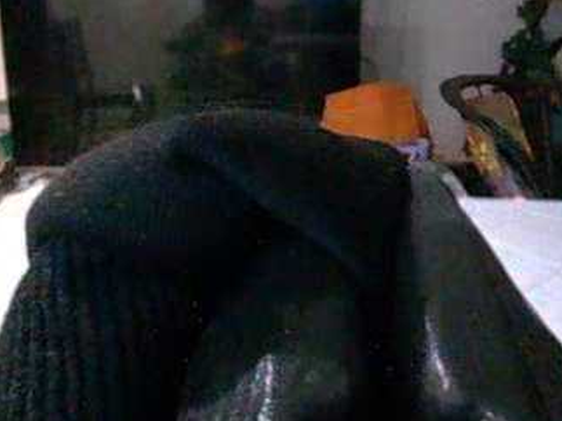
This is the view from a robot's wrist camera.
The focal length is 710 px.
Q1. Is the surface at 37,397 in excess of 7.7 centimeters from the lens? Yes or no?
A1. no

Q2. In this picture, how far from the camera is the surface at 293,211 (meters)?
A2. 0.071 meters

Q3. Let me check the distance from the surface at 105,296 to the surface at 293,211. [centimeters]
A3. 2.0 centimeters

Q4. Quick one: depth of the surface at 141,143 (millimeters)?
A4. 71 millimeters

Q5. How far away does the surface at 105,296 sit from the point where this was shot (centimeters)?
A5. 6.5 centimeters

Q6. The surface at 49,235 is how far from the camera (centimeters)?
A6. 6.7 centimeters

